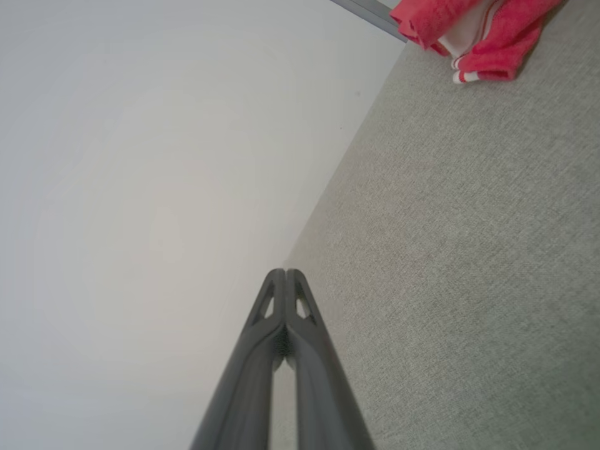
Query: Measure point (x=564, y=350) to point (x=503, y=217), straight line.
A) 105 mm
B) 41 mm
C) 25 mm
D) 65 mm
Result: D
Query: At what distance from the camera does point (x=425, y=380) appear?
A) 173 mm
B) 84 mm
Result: A
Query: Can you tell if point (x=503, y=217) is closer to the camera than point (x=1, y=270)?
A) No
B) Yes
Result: B
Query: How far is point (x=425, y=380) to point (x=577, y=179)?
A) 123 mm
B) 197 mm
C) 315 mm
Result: A
